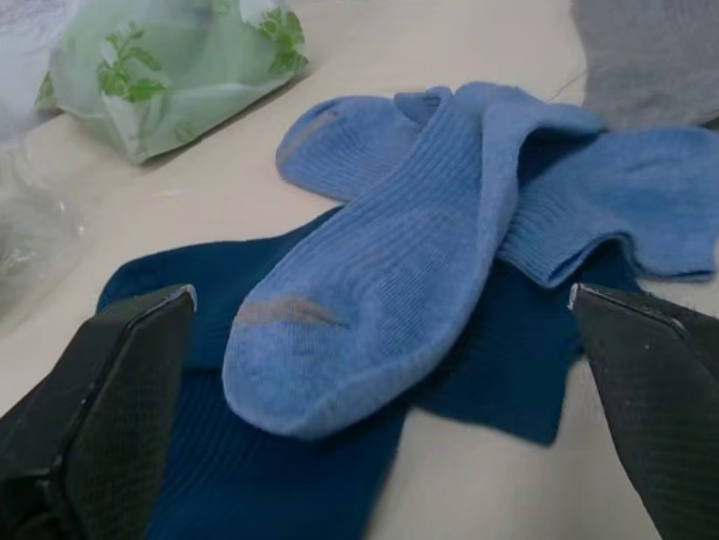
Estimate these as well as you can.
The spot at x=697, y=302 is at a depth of 16.4 cm.
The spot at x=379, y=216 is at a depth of 19.6 cm.
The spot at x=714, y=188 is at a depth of 18.3 cm.
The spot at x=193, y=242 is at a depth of 27.0 cm.
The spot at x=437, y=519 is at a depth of 13.9 cm.
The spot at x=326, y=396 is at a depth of 14.4 cm.
